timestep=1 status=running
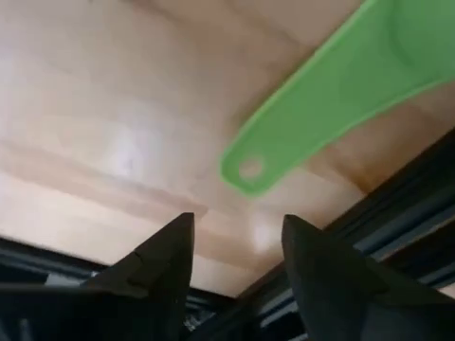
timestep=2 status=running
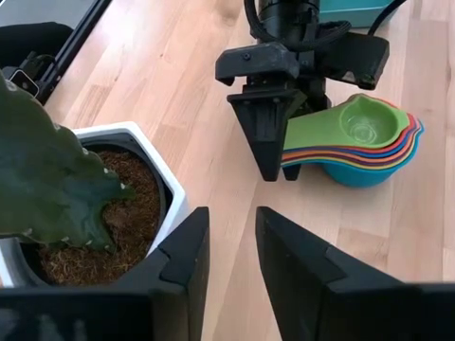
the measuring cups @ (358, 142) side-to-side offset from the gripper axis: Right 12.6 cm
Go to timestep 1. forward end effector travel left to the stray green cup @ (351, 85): 2.1 cm
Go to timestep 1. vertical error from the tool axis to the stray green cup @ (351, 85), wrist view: Up 4.5 cm
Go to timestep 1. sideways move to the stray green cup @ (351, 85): Right 4.3 cm
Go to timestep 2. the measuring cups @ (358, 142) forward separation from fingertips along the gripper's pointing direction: 16.9 cm
